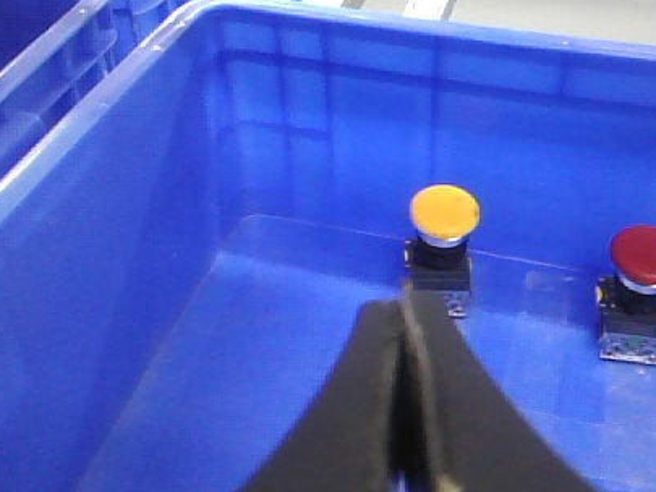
- How far back from the lens is the red button near <648, 254>?
(A) 21 cm (B) 73 cm (C) 39 cm
- (C)
- I want to know how far the yellow button near <444, 209> is from the camera.
(A) 21 cm (B) 167 cm (C) 42 cm (D) 83 cm
- (C)
- narrower than 8 cm, the yellow button near <444, 209>?
(A) No (B) Yes
- (B)
- Estimate the true distance between the yellow button near <444, 209> and the red button near <648, 254>.
(A) 7 cm (B) 10 cm
- (B)
